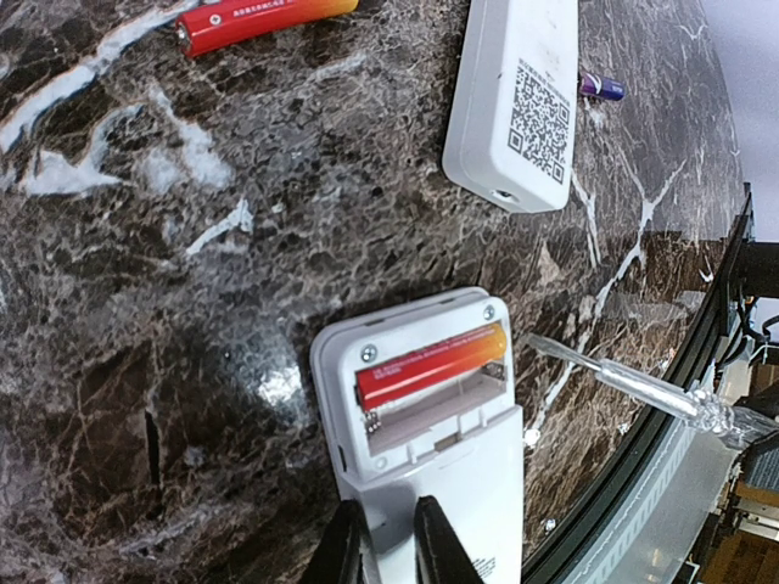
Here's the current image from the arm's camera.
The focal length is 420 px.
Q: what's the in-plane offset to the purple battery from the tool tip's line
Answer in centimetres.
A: 8.3 cm to the right, 10.7 cm up.
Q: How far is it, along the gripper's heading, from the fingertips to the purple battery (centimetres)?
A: 9.8 cm.
